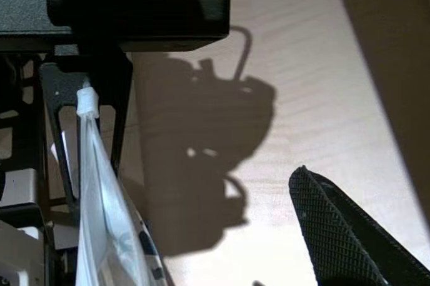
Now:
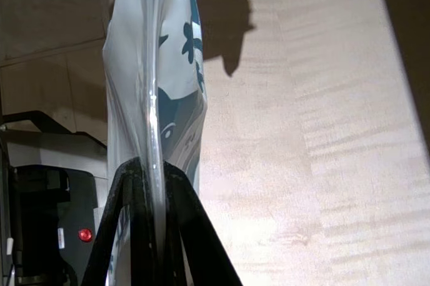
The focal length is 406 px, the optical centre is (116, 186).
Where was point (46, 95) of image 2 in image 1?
hidden
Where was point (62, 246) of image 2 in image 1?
out of view
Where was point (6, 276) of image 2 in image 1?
out of view
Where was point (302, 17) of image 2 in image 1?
[311, 140]
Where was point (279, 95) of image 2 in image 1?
[292, 213]
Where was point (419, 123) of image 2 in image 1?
out of view
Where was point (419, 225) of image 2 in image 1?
out of view
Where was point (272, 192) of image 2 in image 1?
out of view
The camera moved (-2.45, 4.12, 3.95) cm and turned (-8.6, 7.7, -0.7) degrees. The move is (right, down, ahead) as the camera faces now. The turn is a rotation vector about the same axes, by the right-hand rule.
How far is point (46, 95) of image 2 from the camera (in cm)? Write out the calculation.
Same point in image 1: hidden, so can't triangulate
Estimated depth: about 115.4 cm
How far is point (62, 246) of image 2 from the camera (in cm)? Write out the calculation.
Same point in image 1: out of view, so can't triangulate
Estimated depth: about 82.7 cm
